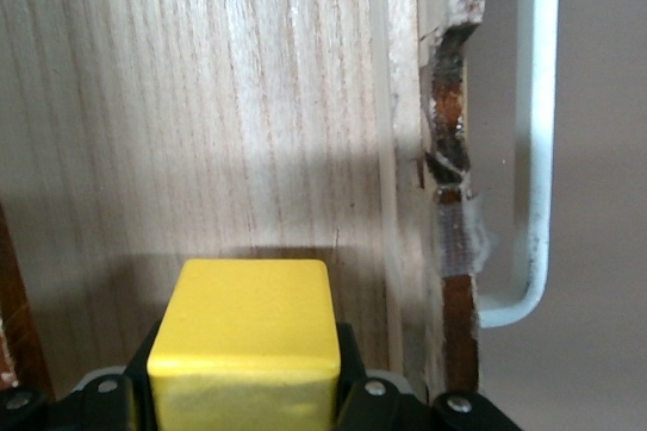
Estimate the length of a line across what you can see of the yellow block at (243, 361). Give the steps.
Real size ≈ 4.8 cm
Edges: (149, 361), (338, 361)
Size in the image = 338 - 149 = 189 px
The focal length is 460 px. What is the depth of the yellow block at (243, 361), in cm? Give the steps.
Distance = focal length · real size / size in the image = 460 · 4.8 / 189 = 11.7 cm
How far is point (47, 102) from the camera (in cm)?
18.6
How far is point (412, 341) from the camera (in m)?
0.154
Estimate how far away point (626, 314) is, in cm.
31.5
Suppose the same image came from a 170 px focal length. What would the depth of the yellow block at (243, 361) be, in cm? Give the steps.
Distance = focal length · real size / size in the image = 170 · 4.8 / 189 = 4.3 cm
